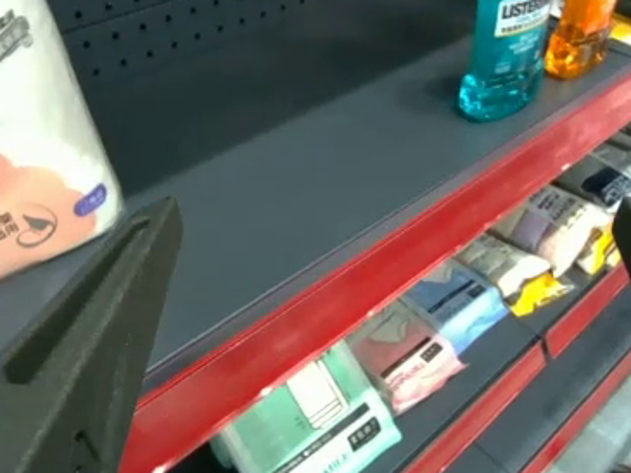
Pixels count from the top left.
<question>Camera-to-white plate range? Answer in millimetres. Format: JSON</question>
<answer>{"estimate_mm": null}</answer>
<question>How far back from the lens is the blue mouthwash bottle? Answer in millimetres. Format: JSON</question>
<answer>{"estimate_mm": 379}</answer>
<question>Which of these two is further from the camera: the spot at pixel [256, 444], the spot at pixel [241, 182]? Format: JSON</question>
<answer>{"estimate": "spot at pixel [256, 444]"}</answer>
<question>Give the depth of the spot at pixel [424, 194] relative to the camera. Answer in millimetres. Format: JSON</question>
<answer>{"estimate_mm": 376}</answer>
